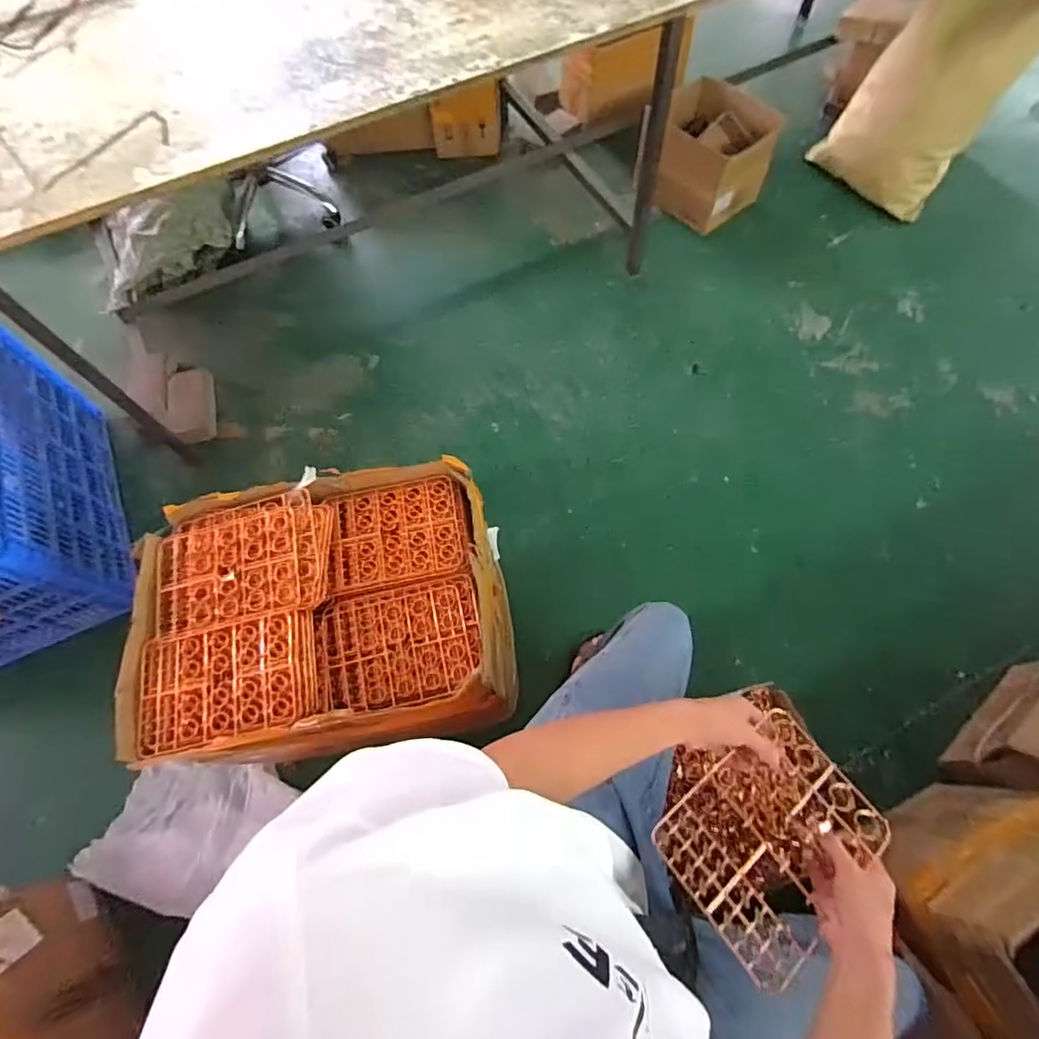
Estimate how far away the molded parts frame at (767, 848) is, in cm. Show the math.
Edge pixels: (672, 763), (819, 939)
Actual size ≈ 23.9 cm
Size in the image = √((819 - 672)² + (939 - 763)²) = 229 px
Focal length ≈ 540 px
Distance from the camera = focal length × actual size / size in the image = 540 × 23.9 / 229 = 56.4 cm
